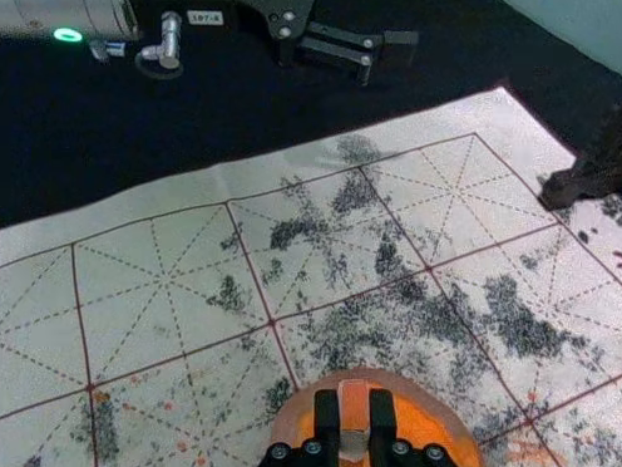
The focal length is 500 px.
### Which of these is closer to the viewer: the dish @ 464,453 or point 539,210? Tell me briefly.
the dish @ 464,453

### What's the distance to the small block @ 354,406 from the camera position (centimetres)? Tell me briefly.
The small block @ 354,406 sits about 14.9 cm away.

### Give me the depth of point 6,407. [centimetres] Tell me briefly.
It's roughly 24.8 cm from the lens.

